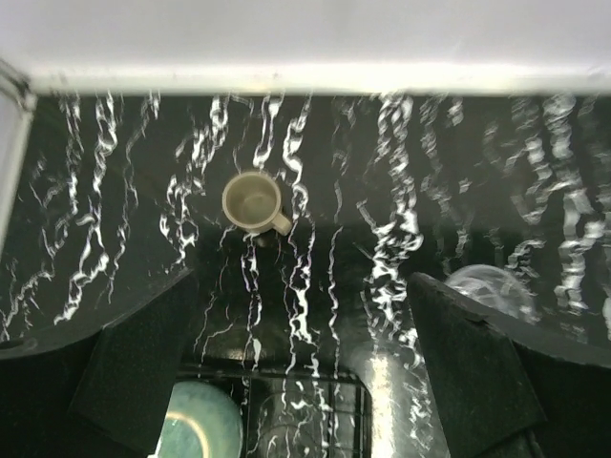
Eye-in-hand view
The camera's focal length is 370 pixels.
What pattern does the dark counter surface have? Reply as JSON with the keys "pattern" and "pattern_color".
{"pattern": "marble-like veins", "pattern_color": "white"}

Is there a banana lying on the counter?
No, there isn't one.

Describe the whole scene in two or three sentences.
The view looks down on a dark, shiny surface with white veins, with a pale wall or edge along the top. A small tan mug stands on it, a clear round item is off to the right, and a greenish rounded item sits at the bottom left by a dark-rimmed area. Two dark gripper fingers reach in from the lower corners.

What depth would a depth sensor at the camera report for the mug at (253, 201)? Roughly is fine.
467 millimetres

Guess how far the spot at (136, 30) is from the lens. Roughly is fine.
449 millimetres

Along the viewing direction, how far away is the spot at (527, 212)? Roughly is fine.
453 millimetres

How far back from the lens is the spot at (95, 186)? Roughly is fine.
494 millimetres

